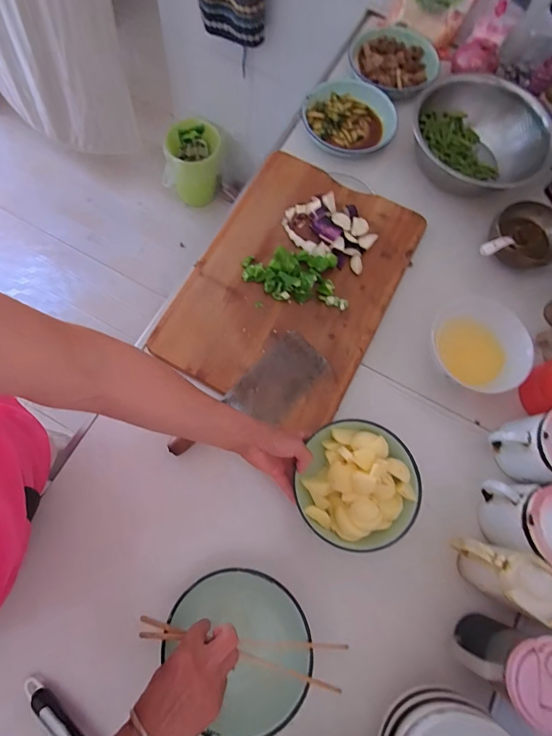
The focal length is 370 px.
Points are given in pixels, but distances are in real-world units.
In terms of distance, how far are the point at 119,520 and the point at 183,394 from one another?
1.458 feet

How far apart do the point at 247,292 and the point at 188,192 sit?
0.989 m

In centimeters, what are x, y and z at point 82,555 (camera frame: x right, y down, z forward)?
(-35.5, 34.1, 63.3)

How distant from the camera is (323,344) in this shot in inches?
24.45

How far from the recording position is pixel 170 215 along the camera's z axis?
141.2 centimetres

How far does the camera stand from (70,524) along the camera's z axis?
0.646 m

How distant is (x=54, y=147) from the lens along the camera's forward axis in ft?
4.414

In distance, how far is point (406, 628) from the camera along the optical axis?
52.5 centimetres

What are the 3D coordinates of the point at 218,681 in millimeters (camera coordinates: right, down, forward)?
(-63, 327, 375)

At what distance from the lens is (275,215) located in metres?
0.671

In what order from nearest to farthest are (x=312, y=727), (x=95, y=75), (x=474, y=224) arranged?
(x=312, y=727)
(x=474, y=224)
(x=95, y=75)

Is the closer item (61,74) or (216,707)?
(216,707)

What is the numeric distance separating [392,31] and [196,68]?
692 millimetres

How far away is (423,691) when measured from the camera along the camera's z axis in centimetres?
45.1

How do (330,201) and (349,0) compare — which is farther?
(349,0)

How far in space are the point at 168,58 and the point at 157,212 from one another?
1.577 ft

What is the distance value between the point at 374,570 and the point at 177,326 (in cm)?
48.9

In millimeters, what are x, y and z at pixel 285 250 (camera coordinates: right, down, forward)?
(11, -196, 632)

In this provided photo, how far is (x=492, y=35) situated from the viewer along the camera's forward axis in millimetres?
825

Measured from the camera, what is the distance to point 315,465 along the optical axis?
55.0 cm

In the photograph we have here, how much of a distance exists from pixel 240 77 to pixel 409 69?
0.646 meters

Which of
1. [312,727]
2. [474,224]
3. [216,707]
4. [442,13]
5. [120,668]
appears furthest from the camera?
[442,13]
